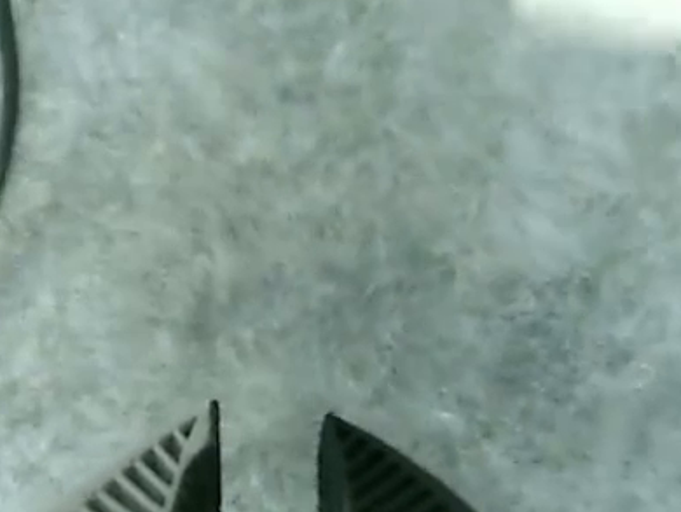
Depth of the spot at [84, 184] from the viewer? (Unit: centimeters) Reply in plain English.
As far as I can tell, the spot at [84, 184] is 12.5 centimeters from the camera.
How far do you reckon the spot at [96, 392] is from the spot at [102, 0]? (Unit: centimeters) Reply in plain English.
As the crow flies, the spot at [96, 392] to the spot at [102, 0] is 6.2 centimeters.
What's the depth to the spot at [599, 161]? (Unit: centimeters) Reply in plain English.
The distance from the camera to the spot at [599, 161] is 12.0 centimeters.
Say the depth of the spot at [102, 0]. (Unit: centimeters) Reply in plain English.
The estimated depth of the spot at [102, 0] from the camera is 12.5 centimeters.
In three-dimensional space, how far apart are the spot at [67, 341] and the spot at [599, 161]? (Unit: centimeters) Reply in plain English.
Taking depth into account, the spot at [67, 341] and the spot at [599, 161] are 8.6 centimeters apart.
